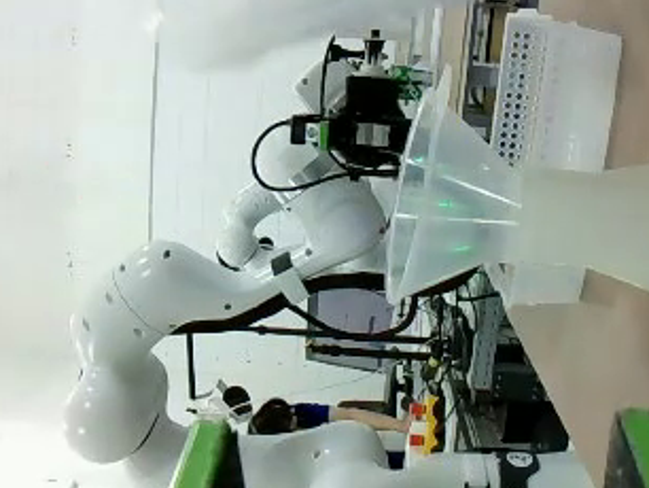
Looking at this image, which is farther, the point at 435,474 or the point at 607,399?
the point at 435,474

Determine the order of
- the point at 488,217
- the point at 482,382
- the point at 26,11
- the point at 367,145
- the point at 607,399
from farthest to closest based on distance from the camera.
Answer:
1. the point at 26,11
2. the point at 482,382
3. the point at 367,145
4. the point at 607,399
5. the point at 488,217

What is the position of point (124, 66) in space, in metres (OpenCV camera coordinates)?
(-1.160, -1.008, 4.252)

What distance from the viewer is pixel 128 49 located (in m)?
4.22

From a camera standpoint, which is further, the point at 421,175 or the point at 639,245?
the point at 421,175

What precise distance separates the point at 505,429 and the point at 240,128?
250.0 cm

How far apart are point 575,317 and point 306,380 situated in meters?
3.74

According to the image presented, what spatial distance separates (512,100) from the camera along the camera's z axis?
0.86 m

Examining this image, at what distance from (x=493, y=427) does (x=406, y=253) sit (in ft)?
8.17

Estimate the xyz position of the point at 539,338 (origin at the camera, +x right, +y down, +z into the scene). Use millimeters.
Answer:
(251, 111, 873)

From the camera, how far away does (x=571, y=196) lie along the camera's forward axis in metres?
0.33

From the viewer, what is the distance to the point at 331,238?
88.6cm

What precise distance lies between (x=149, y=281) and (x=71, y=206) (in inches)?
150.41

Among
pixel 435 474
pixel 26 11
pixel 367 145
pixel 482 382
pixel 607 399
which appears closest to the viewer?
pixel 607 399

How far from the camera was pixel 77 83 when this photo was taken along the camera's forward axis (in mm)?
4249

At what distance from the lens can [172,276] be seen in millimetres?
906

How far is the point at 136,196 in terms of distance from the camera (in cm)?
451.0

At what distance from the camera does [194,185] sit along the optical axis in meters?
4.49

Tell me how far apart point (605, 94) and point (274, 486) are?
627mm

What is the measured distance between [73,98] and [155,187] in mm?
720

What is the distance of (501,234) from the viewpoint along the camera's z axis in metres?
0.35

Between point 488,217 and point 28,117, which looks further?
point 28,117

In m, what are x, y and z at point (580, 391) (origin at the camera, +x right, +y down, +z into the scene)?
(0.248, 0.145, 0.715)
